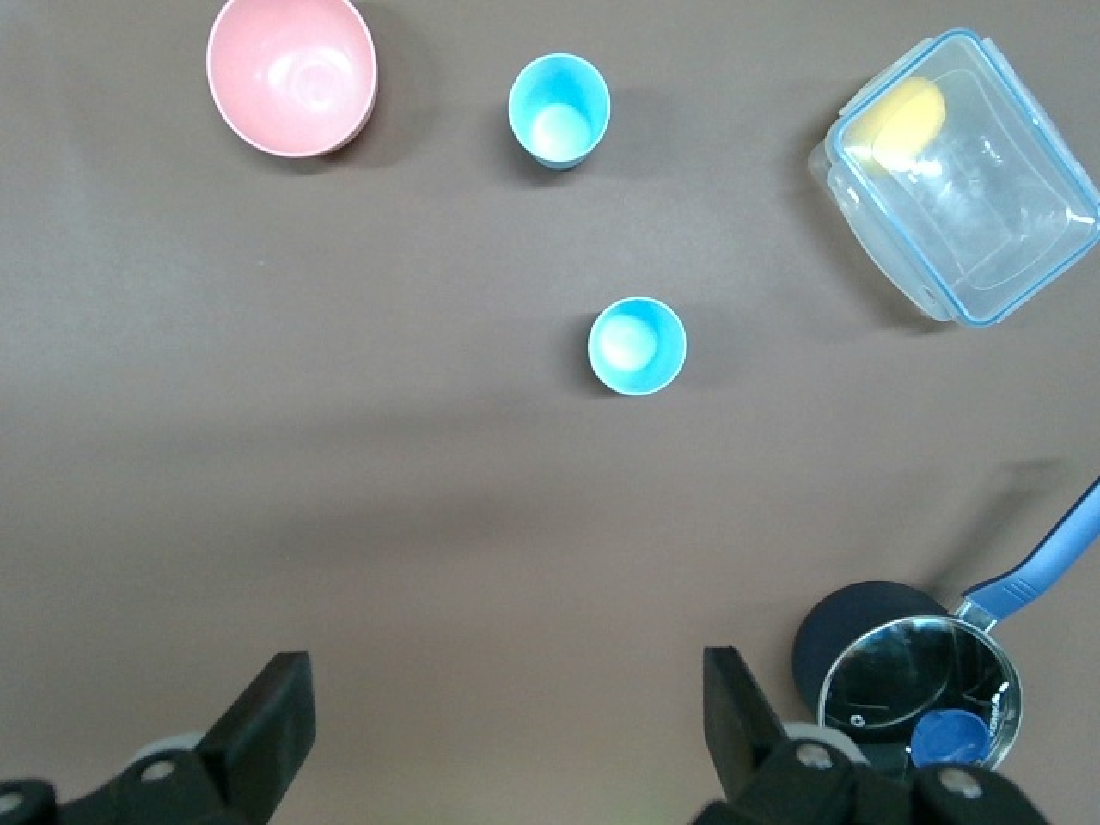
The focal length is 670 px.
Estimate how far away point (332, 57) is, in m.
0.558
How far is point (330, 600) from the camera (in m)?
0.644
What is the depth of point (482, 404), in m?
0.612
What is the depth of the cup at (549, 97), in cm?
54.6
